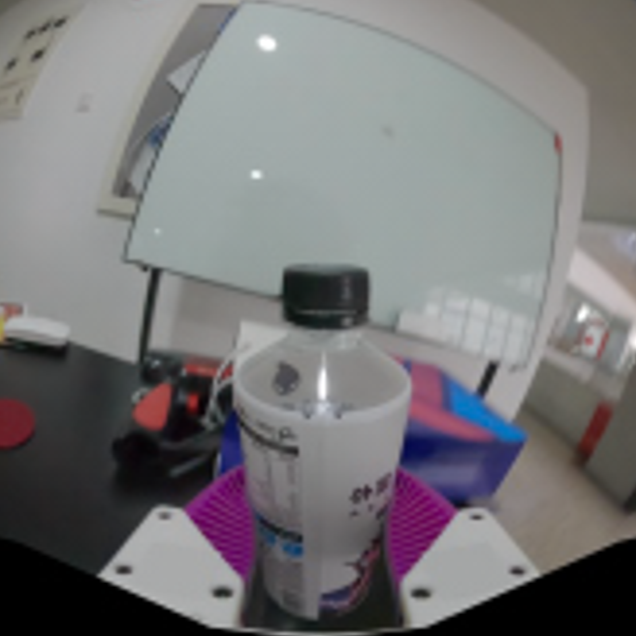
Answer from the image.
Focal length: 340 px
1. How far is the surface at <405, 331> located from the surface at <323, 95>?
66.0 centimeters
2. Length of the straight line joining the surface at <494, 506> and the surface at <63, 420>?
221.5 centimeters
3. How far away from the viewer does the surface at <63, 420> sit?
29.7 centimeters
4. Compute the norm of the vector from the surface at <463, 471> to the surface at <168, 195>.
81.3 centimeters
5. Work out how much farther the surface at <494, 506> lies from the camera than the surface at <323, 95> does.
91.1 centimeters
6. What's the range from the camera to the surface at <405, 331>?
84.7 centimeters
